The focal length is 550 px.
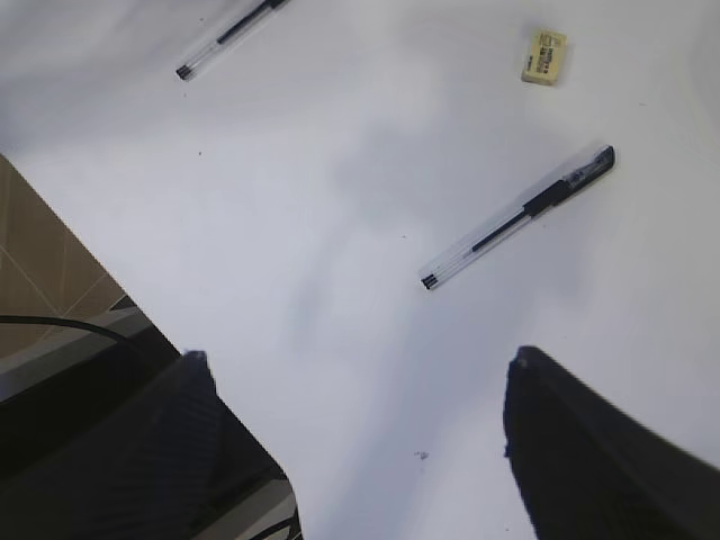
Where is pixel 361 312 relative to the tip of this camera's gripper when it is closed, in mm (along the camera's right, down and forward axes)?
(1, 16, 251)

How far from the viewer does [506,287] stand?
0.362m

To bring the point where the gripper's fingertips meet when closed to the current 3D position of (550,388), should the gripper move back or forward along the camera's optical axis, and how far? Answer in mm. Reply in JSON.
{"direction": "back", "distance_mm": 24}

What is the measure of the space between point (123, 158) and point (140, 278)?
91 millimetres

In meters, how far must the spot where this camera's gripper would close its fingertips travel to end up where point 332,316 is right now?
0.255

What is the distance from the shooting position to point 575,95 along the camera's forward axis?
37.3 centimetres

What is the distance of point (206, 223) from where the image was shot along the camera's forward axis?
0.396 meters

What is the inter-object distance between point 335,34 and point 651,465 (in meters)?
0.381

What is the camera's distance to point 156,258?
0.397 metres

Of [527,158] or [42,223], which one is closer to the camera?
[527,158]

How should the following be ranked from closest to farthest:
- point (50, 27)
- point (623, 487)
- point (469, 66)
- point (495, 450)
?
point (623, 487), point (495, 450), point (469, 66), point (50, 27)

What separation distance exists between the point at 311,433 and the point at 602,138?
27.4 cm

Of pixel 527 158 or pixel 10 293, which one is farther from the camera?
pixel 10 293

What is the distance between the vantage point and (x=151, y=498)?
0.087 meters

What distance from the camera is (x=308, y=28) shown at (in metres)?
0.406

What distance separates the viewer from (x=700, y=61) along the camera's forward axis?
14.40 inches

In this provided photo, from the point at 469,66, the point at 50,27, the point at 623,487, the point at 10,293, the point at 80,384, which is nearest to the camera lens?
the point at 623,487

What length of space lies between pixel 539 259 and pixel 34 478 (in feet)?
1.084

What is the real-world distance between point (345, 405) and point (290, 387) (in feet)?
0.128

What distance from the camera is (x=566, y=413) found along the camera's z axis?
9.0 cm

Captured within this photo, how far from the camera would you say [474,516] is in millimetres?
346

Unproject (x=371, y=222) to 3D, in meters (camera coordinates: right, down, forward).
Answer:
(0.007, -0.020, 0.380)

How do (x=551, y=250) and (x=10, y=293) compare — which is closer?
(x=551, y=250)

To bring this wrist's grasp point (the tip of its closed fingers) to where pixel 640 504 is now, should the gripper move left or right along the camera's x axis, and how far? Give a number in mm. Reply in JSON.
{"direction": "right", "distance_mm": 35}

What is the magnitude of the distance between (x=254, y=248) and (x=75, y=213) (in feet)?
0.458

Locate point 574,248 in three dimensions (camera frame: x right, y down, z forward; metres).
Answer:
(0.138, -0.002, 0.360)

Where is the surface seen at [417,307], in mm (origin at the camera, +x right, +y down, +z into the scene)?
(37, 38, 367)
